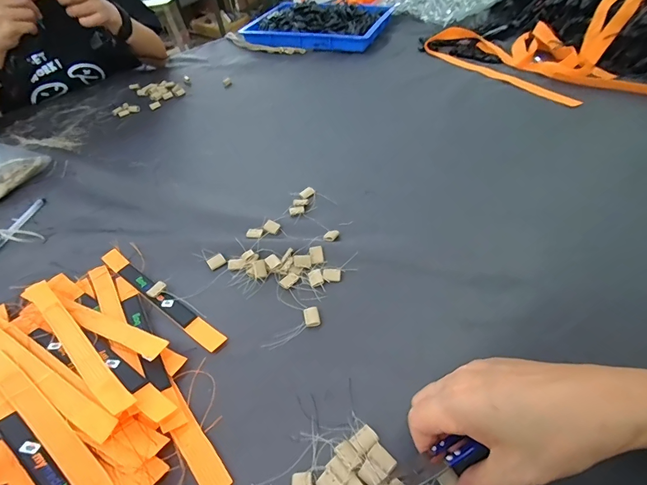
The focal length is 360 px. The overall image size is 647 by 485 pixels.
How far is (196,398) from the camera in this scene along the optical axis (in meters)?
0.33

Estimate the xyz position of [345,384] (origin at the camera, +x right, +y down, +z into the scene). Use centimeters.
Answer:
(2.0, 12.5, 31.8)

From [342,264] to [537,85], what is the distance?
539 mm

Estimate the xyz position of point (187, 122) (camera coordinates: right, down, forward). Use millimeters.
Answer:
(-261, -229, 691)

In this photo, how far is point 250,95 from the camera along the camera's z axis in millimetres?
777

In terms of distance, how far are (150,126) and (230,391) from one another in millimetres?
563

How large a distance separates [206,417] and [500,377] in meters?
0.24

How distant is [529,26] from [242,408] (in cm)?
96.4

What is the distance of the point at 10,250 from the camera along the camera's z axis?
1.593 ft

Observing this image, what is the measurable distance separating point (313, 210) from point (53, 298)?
0.32 meters

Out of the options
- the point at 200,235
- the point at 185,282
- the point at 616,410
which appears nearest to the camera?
the point at 616,410

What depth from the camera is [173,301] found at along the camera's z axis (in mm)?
402

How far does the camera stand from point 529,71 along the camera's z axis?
27.63 inches

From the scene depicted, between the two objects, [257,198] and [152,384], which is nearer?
[152,384]

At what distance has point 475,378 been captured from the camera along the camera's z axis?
23.9 centimetres

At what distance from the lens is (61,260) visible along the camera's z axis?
1.494ft

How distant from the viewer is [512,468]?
0.718ft

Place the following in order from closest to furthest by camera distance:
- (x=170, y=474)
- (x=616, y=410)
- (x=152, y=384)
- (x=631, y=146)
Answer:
(x=616, y=410), (x=170, y=474), (x=152, y=384), (x=631, y=146)

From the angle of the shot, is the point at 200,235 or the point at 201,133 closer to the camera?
the point at 200,235

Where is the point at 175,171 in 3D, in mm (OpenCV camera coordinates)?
(-234, -113, 572)

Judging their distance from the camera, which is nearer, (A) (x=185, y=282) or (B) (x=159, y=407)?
(B) (x=159, y=407)

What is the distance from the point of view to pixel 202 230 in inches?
18.61

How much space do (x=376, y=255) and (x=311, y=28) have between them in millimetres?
757
